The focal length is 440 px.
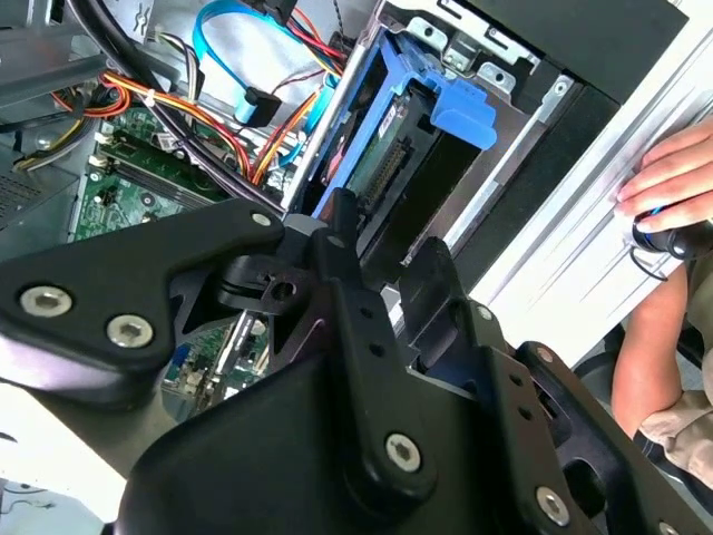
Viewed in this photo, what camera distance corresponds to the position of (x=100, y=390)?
0.203ft

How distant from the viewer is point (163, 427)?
0.067 metres

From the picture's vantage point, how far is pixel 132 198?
0.371m

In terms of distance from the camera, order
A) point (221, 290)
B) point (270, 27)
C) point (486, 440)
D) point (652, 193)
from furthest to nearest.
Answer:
point (652, 193) → point (270, 27) → point (221, 290) → point (486, 440)

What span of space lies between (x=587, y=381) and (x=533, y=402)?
2.148ft

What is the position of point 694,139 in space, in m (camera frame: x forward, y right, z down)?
(0.326, 0.254, -0.094)

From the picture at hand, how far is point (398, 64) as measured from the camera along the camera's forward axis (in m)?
0.158

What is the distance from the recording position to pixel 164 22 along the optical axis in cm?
31.6

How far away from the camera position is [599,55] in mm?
168

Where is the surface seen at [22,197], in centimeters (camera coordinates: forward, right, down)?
(32.1, -24.5, -5.0)

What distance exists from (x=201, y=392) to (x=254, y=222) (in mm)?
378

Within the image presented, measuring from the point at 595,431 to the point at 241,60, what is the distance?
0.331 meters

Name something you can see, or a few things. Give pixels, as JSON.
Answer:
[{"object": "disk", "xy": [384, 156]}]

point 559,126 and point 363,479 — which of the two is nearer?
point 363,479

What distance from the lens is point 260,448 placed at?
63mm

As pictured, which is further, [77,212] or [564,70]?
[77,212]

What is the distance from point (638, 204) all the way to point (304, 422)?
15.17 inches

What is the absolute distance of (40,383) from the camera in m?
0.061
